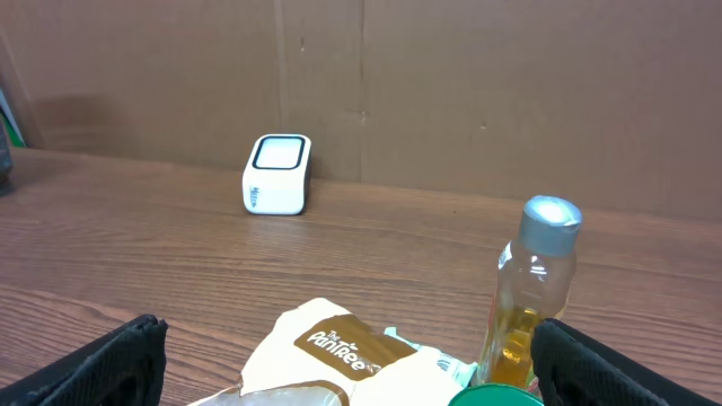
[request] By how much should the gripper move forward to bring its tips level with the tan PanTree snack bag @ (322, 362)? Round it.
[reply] Roughly 10cm
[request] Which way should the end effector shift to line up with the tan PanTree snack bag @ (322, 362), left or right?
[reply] Left
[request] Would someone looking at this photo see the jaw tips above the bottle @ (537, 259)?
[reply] No
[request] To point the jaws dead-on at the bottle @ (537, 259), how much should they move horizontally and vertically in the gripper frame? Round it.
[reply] 10cm to the right; 5cm down
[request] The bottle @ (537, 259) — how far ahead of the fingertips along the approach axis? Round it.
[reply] Roughly 11cm
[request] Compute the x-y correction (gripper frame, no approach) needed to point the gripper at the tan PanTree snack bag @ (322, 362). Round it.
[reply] 2cm to the left; 13cm down
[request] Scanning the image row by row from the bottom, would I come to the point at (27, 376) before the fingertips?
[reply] Yes
